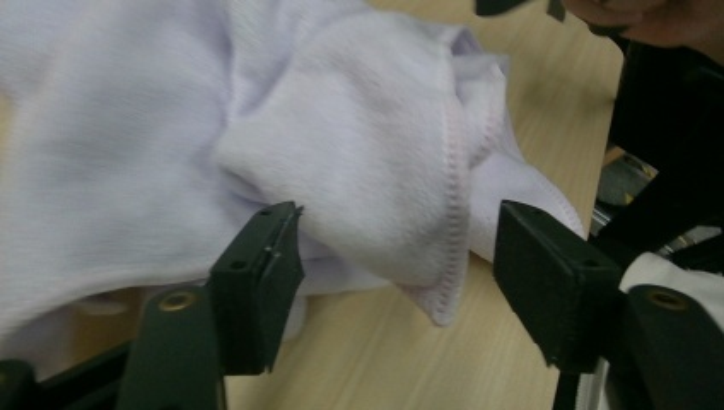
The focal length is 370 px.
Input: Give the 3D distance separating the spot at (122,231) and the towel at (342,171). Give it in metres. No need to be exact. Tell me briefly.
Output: Taking depth into account, the spot at (122,231) and the towel at (342,171) are 0.08 metres apart.
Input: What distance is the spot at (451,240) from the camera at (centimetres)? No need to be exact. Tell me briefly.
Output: Along the camera's viewing axis, the spot at (451,240) is 10 centimetres out.
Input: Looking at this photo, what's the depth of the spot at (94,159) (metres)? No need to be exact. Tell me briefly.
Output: From the lens, the spot at (94,159) is about 0.13 metres away.
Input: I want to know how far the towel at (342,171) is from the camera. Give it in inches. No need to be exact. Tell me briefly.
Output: The towel at (342,171) is at a depth of 4 inches.
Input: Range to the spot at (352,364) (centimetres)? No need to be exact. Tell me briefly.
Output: The range from the camera to the spot at (352,364) is 15 centimetres.
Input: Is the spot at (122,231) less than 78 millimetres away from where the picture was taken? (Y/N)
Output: N
